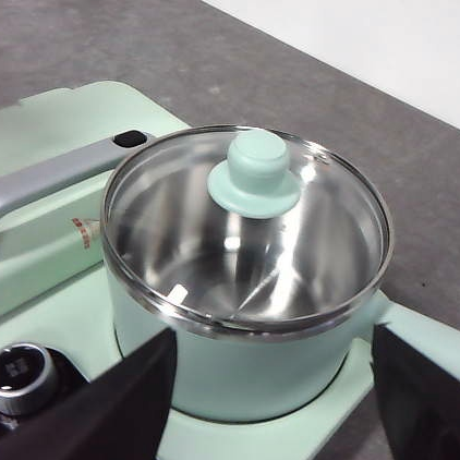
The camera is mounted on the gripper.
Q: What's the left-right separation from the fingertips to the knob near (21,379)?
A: Left by 131 mm
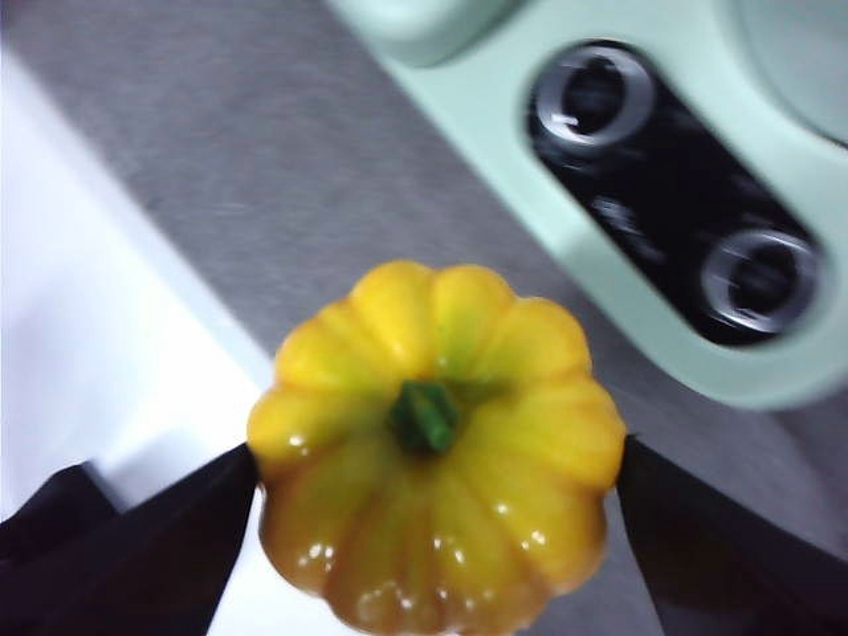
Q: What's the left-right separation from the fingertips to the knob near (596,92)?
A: Right by 54 mm
